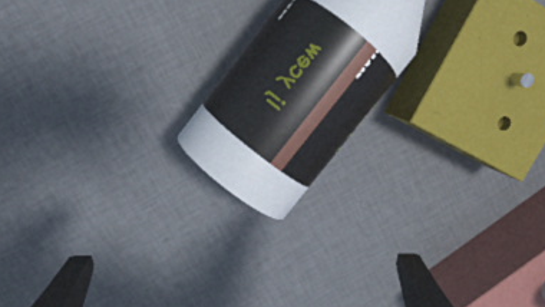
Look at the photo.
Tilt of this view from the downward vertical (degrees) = 15
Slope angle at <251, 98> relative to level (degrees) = 38
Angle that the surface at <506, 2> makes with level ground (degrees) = 0
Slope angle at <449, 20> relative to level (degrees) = 90
